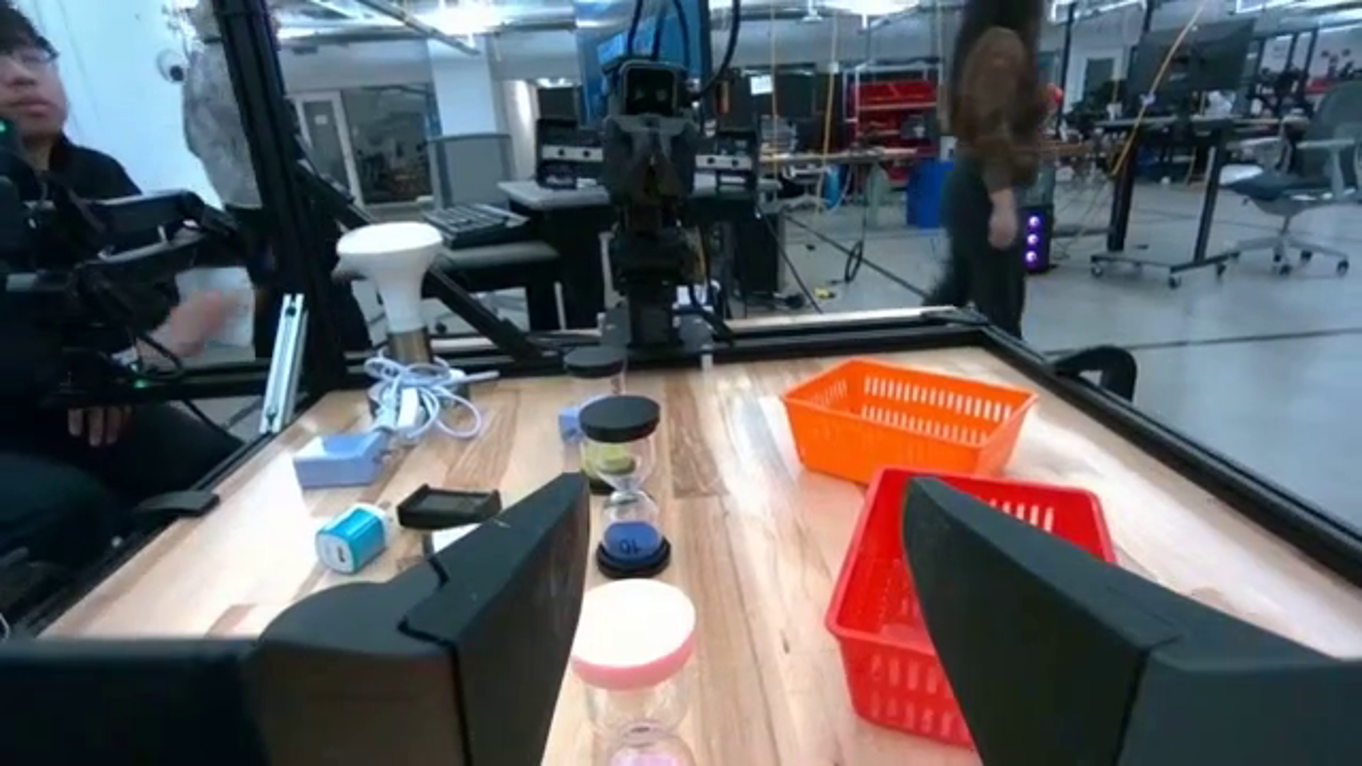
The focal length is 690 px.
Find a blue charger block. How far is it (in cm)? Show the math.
Location: (337, 460)
Edges: (294, 463), (381, 458)
Size in pixels = sqrt((381 - 294)^2 + (463 - 458)^2) = 87 px
Actual size ≈ 6.4 cm
Distance from the camera = focal length * actual size / size in pixels = 690 * 6.4 / 87 = 50.8 cm
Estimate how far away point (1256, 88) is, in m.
4.10
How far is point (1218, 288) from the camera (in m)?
4.08
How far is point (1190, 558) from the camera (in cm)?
39.6
